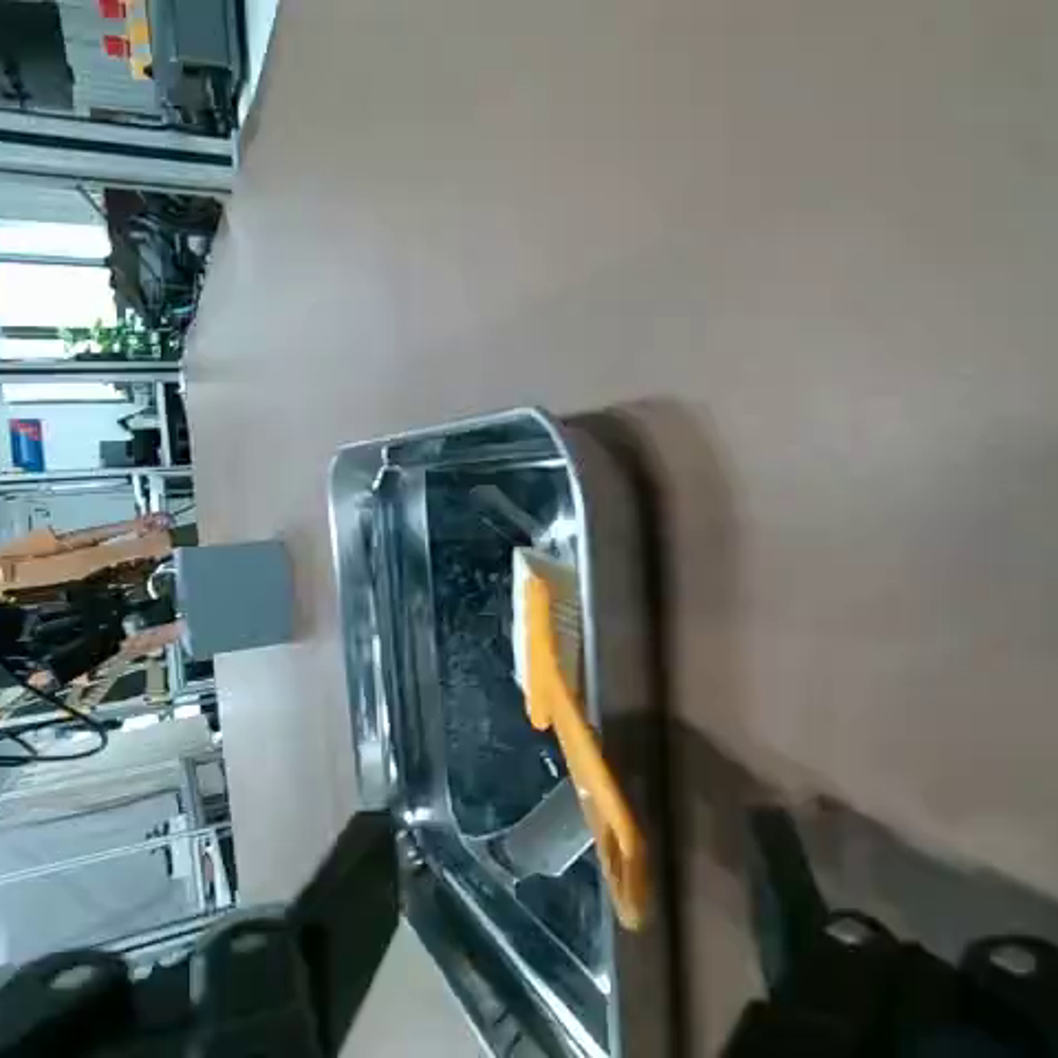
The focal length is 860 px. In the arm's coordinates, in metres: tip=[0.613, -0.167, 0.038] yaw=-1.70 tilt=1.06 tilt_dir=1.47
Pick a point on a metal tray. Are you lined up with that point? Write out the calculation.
Metal tray: at (430, 505)
Going straight down, the gripper lands at: (623, 818)
Gap right in the picture: about -0.208 m
Gap up in the picture: about 0.040 m
Picture right, in the arm's axes = (cos(yaw), sin(yaw)) = (cos(-1.70), sin(-1.70)) = (-0.129, -0.992)
Picture up, in the arm's axes = (-sin(yaw), cos(yaw)) = (0.992, -0.129)
Move = gap right * picture right + gap up * picture up = -0.208 * (-0.129, -0.992) + 0.040 * (0.992, -0.129) = (0.067, 0.201) m
New position = tip + move = (0.613, -0.167) + (0.067, 0.201) = (0.680, 0.034) m
Length of the move = sqrt(0.067^2 + 0.201^2) = 0.212 m
Lined up (within 0.02 m)? 0.212 >= 0.02, so no
